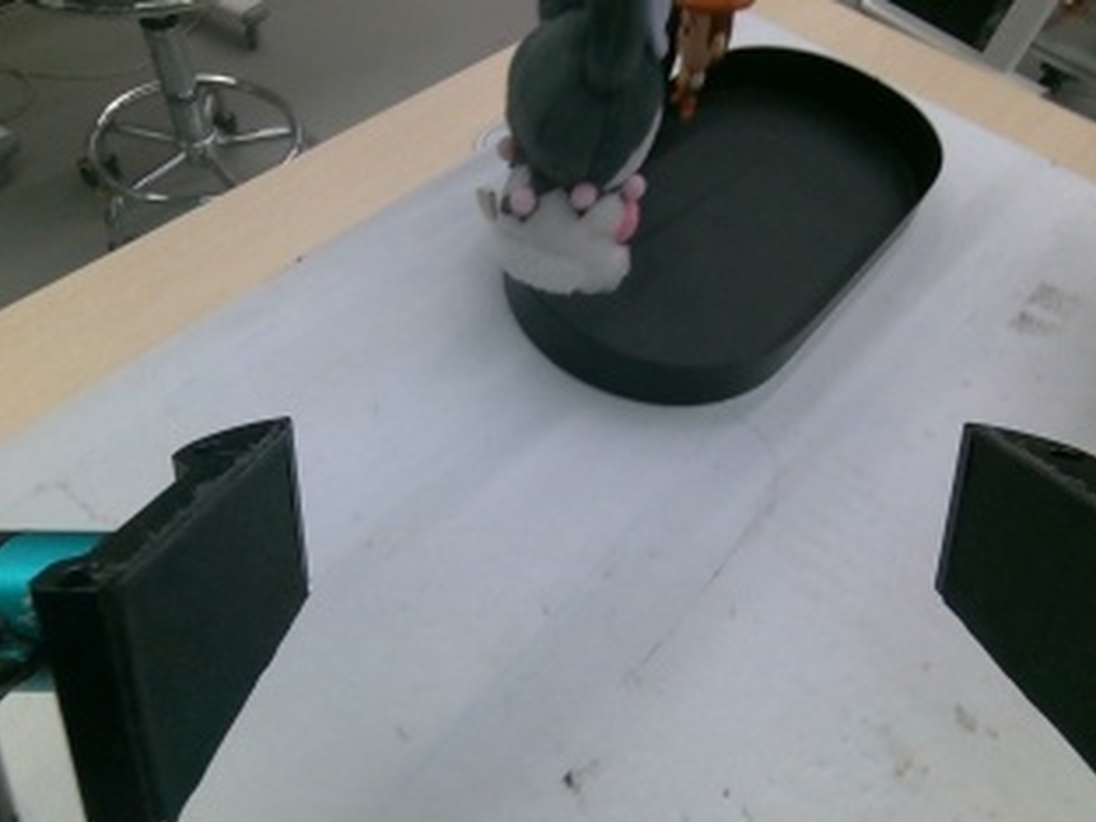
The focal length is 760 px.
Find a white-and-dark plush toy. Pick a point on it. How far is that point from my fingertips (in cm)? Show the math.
Where the fingertips would meet: at (611, 470), depth ≈ 11.4 cm
White-and-dark plush toy: at (586, 85), depth ≈ 26.9 cm
Ahead = object depth - fingertip depth = 26.9 - 11.4 = 15.5 cm
Right of the fingertips ≈ 0.5 cm
Down from the fingertips ≈ -12.6 cm
Total distance = √(ahead² + right² + down²) = √(15.5² + 0.5² + (-12.6)²) = 20.0 cm
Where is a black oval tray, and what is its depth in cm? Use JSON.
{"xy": [789, 176], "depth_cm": 44.5}
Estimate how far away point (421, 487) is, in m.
0.302
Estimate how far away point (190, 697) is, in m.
0.072
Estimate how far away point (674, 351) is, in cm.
35.6
